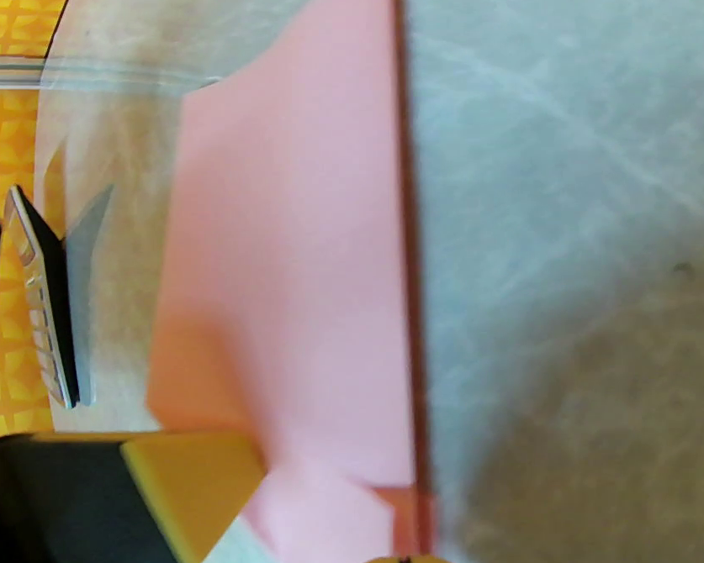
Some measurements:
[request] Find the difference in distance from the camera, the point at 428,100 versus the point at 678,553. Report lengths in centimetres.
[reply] 3.4 centimetres
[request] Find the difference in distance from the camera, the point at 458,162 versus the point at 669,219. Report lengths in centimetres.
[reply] 2.8 centimetres
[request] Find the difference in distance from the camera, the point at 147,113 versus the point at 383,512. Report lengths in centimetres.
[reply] 11.0 centimetres
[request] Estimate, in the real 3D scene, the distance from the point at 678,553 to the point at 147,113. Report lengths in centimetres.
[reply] 23.3 centimetres
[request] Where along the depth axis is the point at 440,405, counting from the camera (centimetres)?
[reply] 9.8 centimetres
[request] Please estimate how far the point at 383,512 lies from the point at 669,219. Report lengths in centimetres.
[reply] 8.0 centimetres
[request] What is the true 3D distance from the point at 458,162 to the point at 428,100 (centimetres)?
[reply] 1.4 centimetres
